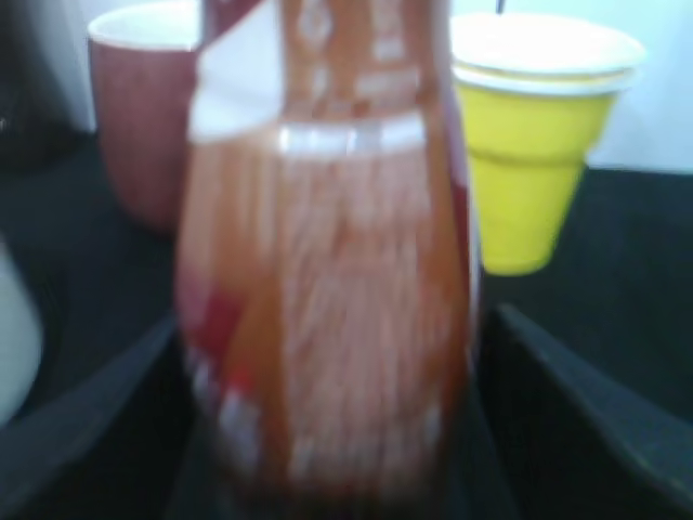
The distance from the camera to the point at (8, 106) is 10 in.
